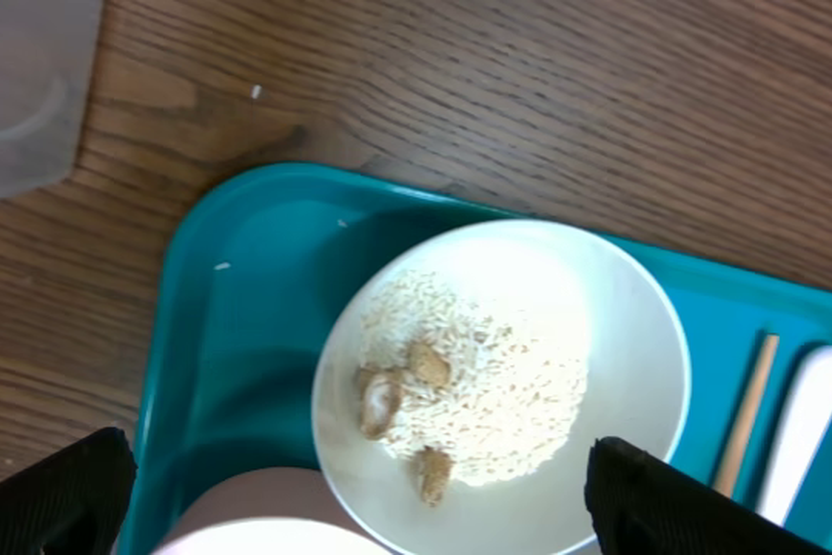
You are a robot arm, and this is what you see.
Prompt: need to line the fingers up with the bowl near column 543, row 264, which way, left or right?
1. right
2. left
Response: 1

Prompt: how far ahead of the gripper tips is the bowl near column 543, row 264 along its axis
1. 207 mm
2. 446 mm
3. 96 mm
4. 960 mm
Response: 3

